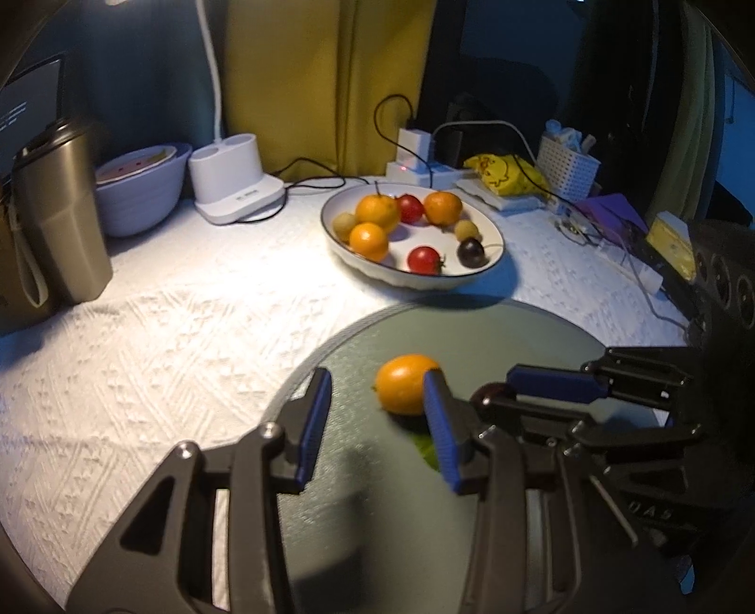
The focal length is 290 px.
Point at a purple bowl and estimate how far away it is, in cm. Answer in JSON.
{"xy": [145, 192], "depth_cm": 20.7}
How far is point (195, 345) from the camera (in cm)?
16.6
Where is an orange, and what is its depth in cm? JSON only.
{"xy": [368, 239], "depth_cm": 22.4}
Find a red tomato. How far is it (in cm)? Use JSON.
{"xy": [423, 260], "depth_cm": 21.8}
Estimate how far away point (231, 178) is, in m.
0.285
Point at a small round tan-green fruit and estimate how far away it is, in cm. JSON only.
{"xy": [344, 222], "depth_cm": 24.2}
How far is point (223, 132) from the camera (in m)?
0.280
